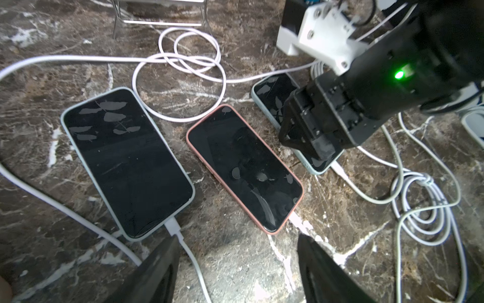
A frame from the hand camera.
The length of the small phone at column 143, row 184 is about 15 cm.
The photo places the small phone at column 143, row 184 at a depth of 17 cm.
